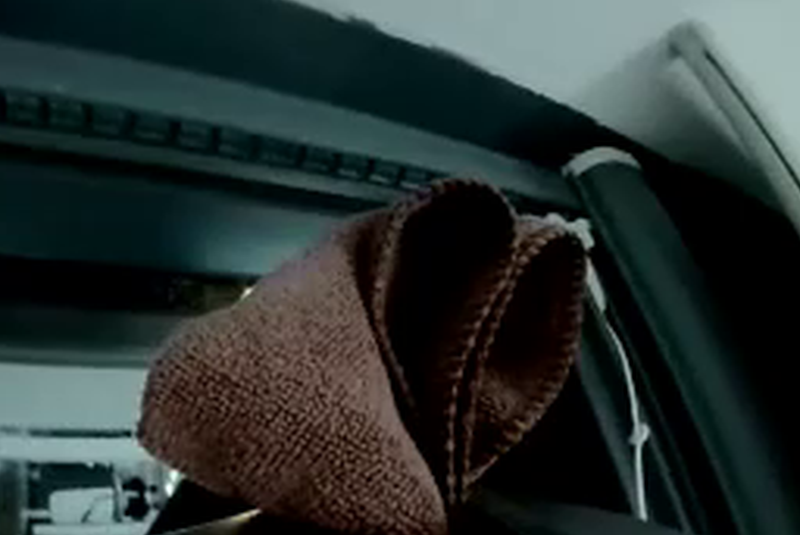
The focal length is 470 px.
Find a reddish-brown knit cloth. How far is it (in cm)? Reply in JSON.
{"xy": [357, 392], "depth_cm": 8.8}
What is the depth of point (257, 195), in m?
0.178
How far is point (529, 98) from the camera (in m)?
0.231
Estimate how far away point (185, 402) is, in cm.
8.0
